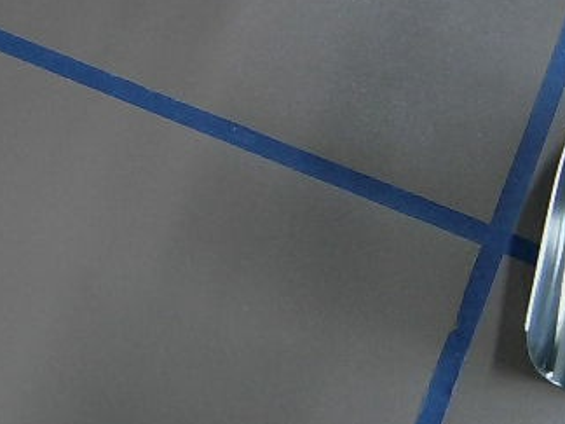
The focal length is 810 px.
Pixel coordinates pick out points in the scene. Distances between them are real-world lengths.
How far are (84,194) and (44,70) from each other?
2.50 inches

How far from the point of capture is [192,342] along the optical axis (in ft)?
1.15

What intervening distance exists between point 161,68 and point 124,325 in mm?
119

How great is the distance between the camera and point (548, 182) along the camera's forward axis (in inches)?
14.52

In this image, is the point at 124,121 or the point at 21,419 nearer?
the point at 21,419

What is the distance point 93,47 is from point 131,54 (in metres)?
0.02

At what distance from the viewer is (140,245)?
35.7cm

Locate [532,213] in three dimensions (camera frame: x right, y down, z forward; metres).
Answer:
(0.110, 0.001, 0.366)

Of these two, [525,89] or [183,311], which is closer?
[183,311]

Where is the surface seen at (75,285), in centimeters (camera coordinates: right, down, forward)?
(-9.2, 3.3, 35.3)

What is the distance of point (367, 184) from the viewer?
365 millimetres

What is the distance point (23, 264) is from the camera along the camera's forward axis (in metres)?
0.35

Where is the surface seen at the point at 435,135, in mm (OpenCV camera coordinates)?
(69, -35, 370)

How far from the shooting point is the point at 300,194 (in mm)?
364

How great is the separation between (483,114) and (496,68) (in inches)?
0.89

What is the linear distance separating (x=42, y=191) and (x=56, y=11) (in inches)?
3.46

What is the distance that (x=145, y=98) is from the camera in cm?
36.9

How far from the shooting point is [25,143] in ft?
1.19

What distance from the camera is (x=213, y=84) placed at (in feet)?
1.22

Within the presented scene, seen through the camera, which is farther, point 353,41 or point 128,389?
point 353,41

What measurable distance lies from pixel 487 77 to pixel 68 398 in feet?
0.77
